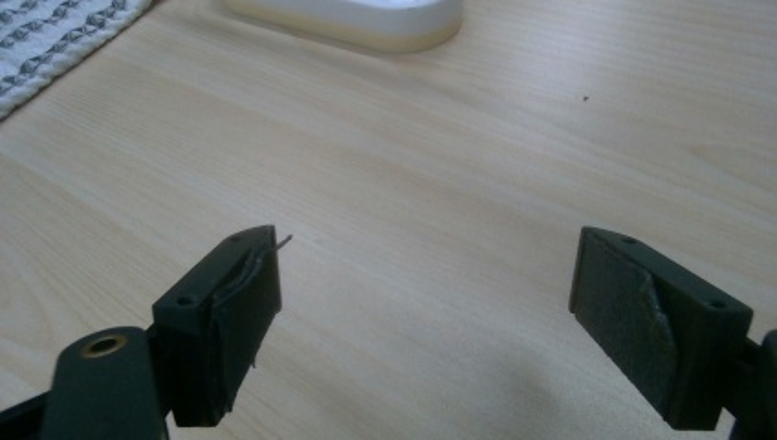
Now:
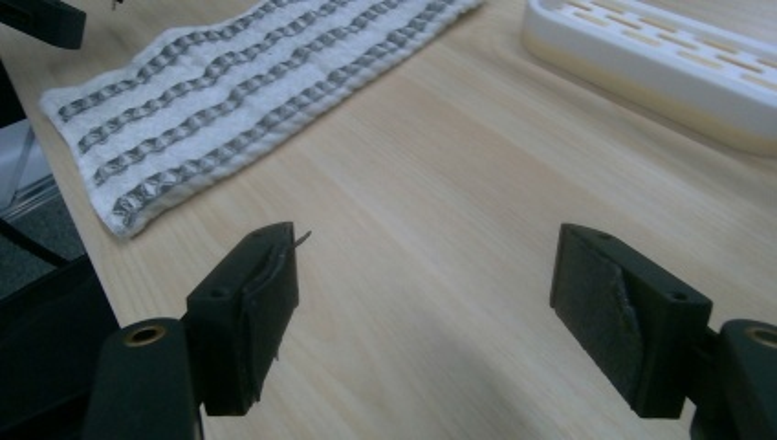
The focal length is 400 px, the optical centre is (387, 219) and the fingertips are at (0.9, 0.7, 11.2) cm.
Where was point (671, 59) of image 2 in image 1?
out of view
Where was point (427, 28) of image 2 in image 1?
[129, 5]
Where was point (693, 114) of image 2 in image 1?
[349, 30]
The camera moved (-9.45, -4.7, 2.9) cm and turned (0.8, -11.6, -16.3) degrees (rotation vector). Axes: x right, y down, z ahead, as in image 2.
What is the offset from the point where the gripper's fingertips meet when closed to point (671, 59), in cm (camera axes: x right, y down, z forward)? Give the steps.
In image 1: out of view, so can't triangulate
Depth ≈ 19.0 cm
Right of the camera = (x - centre x) · depth / focal length = (671 - 387) · 19.0 / 400 = 13.5 cm
Down from the camera = (y - centre y) · depth / focal length = (59 - 219) · 19.0 / 400 = -7.6 cm
Offset = (right, down, depth) - fingertips = (13.5, -7.6, 19.0) - (0.9, 0.7, 11.2) = (12.6, -8.3, 7.8) cm
Is that point where the fingertips would close? no
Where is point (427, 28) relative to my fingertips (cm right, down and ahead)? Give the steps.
In image 1: (129, 5)
Lens distortion: small
Without the rotation = (129, 5) rotated by (-0.8, 11.6, 16.3) degrees = (293, -17)
Parallax in x = 293 - 427 = -134 px
Pixels from centre = 293 - 387 = -94 px
Depth = (focal length · move right - pixels from centre · move ahead) / parallax = (400 · (-9.45) - (-94) · 2.9) / (-134) = (-3780 - (-272.6)) / (-134) = -3507.4 / (-134) = 26.2 cm
Right of the camera = (x - centre x) · depth / focal length = (427 - 387) · 26.2 / 400 = 2.6 cm
Down from the camera = (y - centre y) · depth / focal length = (28 - 219) · 26.2 / 400 = -12.5 cm
Offset = (right, down, depth) - fingertips = (2.6, -12.5, 26.2) - (0.9, 0.7, 11.2) = (1.7, -13.2, 15.0) cm
Is that point where the fingertips would close? no
